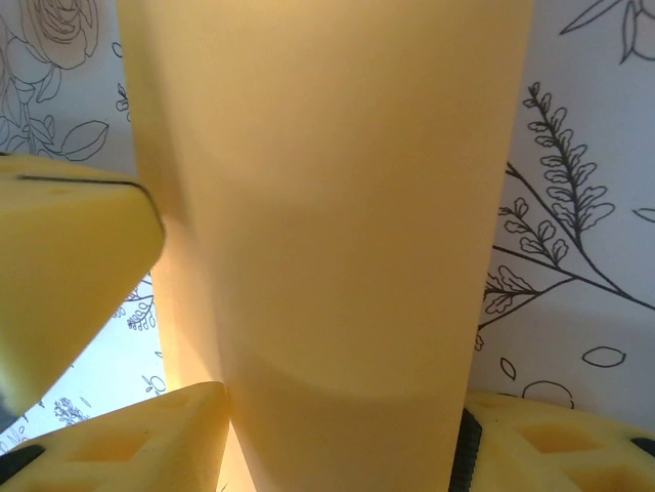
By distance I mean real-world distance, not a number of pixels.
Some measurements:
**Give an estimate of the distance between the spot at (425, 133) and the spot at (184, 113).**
0.05 m

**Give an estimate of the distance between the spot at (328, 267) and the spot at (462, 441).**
0.04 m

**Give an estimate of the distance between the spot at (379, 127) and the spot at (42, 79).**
0.10 m

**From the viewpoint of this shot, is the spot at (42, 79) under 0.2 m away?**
yep

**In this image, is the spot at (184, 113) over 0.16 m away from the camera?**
nope

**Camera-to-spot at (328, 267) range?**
0.07 m

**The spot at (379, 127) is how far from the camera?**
0.06 m

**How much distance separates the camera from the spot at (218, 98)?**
0.07 m

